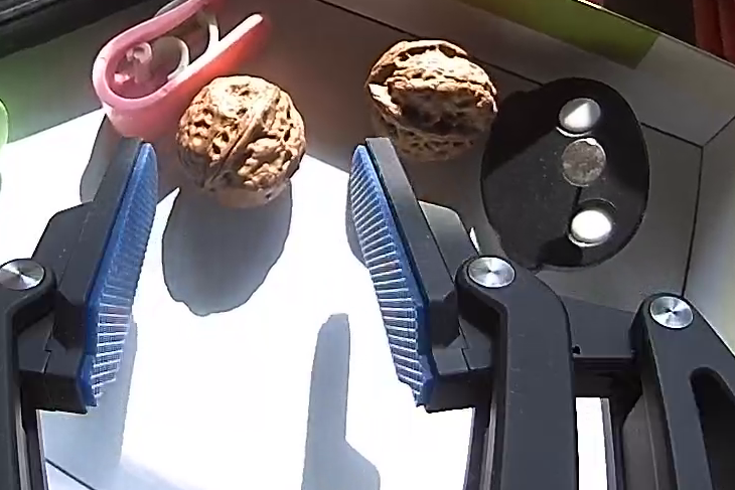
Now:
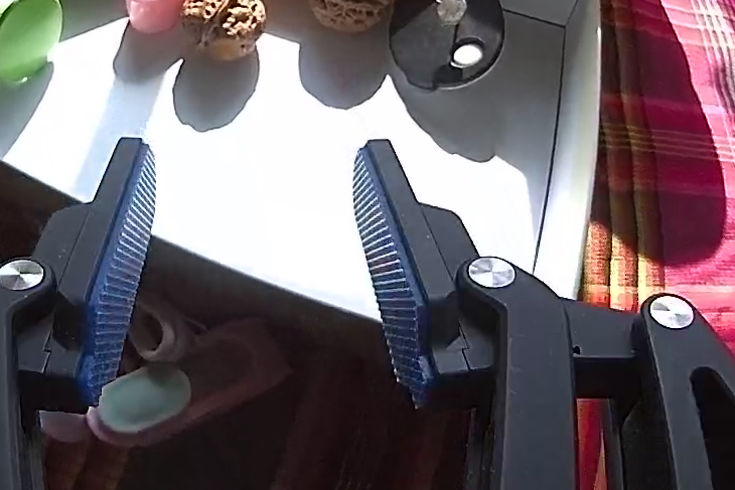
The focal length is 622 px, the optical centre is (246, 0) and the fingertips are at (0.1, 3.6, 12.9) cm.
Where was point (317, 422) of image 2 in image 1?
out of view
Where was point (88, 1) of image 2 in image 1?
[51, 75]
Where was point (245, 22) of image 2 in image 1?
[272, 163]
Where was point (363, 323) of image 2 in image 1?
out of view
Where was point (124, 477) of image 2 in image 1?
out of view
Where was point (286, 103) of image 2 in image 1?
[325, 274]
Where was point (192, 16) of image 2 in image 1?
[193, 151]
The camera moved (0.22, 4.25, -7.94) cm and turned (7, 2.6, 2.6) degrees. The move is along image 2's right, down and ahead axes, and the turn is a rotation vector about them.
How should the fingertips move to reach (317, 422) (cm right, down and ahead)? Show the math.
Match in image 1: out of view, so can't triangulate
Depth ~ 13.0 cm
Right of the camera ~ 1.8 cm
Down from the camera ~ 10.7 cm
From the fingertips = (right, down, depth) - fingertips = (1.8, 10.7, 13.0) - (0.1, 3.6, 12.9) = (1.7, 7.1, 0.1) cm
Would closing now pinch that exact spot? no
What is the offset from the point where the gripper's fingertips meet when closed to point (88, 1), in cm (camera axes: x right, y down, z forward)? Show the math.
Match in image 1: (51, 75)
Lens distortion: small
Corrected for the turn = (51, 75) rotated by (-7, -2.6, -2.6) degrees = (20, 165)
Shift in y = 165 - 1 = 164 px
Pixels from centre = 165 - 0 = 165 px
Depth = (focal length * move down - pixels from centre * move ahead) / shift = (622 * 4.25 - 165 * (-7.94)) / 164 = (2643.5 - (-1310.1)) / 164 = 3953.6 / 164 = 24.1 cm
Right of the camera ~ -6.3 cm
Down from the camera ~ 0.1 cm
From the fingertips = (right, down, depth) - fingertips = (-6.3, 0.1, 24.1) - (0.1, 3.6, 12.9) = (-6.4, -3.5, 11.2) cm
Would closing now pinch that exact spot? no
